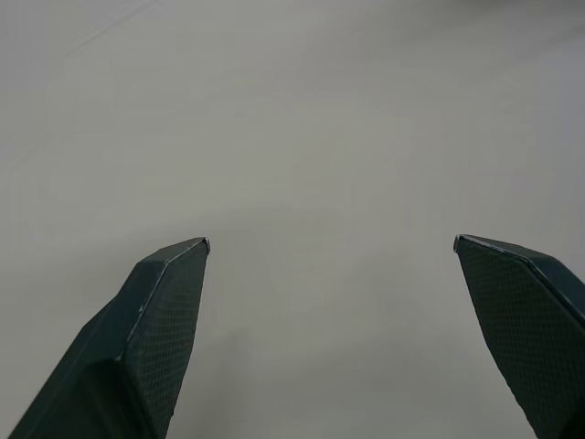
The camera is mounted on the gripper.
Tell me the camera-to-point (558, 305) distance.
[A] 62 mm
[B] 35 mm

A

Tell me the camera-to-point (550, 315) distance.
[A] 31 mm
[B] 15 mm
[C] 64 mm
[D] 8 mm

C

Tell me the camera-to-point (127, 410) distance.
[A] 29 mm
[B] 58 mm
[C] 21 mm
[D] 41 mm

B

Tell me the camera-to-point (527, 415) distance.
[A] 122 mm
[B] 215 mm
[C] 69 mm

C

